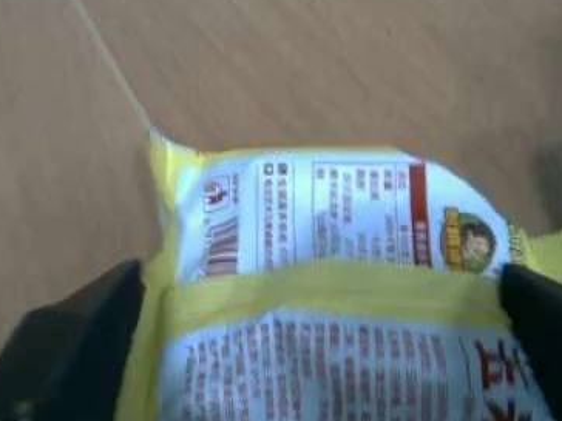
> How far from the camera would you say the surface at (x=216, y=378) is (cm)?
12.4
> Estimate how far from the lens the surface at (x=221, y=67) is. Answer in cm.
18.5
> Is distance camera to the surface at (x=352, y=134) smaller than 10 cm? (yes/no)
No
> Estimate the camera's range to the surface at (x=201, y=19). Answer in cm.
19.3
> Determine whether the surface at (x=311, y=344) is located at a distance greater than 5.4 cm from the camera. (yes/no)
Yes
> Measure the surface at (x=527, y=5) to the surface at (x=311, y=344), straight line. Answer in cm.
12.9
